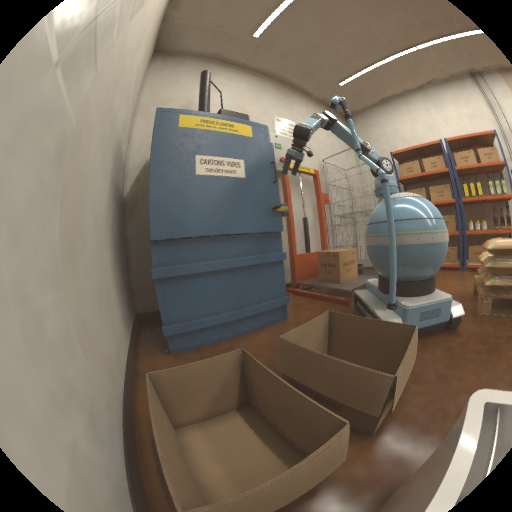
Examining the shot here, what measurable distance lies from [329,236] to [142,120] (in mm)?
2613

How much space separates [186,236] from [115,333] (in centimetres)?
56.9

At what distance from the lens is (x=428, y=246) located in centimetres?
63.0

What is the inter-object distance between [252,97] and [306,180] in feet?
4.345

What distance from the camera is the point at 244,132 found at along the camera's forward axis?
1104 millimetres

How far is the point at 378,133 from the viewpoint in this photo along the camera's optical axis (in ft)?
8.313

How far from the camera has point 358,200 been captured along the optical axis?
118.29 inches

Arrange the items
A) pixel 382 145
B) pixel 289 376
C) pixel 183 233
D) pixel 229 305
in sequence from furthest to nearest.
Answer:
pixel 382 145 > pixel 229 305 > pixel 183 233 > pixel 289 376

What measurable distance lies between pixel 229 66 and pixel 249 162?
2.091 metres

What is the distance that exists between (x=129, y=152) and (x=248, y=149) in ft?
3.531

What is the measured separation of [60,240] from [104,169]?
21.94 inches

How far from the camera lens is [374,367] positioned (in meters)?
0.552

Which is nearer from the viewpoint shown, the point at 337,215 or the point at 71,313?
the point at 71,313

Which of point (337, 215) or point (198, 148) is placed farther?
point (337, 215)

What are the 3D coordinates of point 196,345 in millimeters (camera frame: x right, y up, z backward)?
(-329, -495, -952)

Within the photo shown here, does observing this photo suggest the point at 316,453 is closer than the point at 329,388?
Yes

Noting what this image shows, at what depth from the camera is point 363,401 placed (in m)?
0.310

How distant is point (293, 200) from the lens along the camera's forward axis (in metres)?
2.167

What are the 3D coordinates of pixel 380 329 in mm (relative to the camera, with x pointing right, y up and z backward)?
(436, -257, -543)

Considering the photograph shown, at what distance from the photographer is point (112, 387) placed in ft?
1.191

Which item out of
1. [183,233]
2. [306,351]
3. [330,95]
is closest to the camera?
[306,351]

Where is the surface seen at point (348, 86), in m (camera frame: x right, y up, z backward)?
(1.540, 2.821, -2.056)

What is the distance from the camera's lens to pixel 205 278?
990 millimetres
